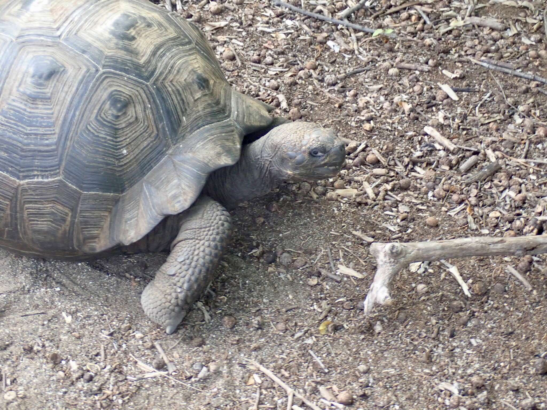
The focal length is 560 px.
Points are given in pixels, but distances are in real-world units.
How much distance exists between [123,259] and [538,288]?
7.81ft

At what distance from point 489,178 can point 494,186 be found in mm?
80

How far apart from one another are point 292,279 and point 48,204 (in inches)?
54.8

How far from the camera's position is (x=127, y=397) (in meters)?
2.73

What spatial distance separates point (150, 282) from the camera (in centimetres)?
314

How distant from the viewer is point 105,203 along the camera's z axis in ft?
9.60

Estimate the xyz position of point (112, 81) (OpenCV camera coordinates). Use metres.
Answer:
(-0.84, -0.64, 2.92)

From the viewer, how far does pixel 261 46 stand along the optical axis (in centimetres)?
463

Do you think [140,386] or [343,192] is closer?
[140,386]

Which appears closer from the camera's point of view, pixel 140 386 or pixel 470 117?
pixel 140 386

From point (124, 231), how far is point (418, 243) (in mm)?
1497

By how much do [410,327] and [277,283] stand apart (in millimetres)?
777

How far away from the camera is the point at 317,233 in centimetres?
348

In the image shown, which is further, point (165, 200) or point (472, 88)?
point (472, 88)

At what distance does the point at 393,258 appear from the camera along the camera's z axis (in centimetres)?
269

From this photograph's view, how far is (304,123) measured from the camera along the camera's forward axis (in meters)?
3.29

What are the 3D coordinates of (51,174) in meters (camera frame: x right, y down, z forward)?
(-1.14, -0.15, 2.89)

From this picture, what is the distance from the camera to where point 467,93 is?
427 cm

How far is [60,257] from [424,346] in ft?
6.74

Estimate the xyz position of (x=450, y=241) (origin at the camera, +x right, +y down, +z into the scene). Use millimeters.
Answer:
(877, 182, 2779)

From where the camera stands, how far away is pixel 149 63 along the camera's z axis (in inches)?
120
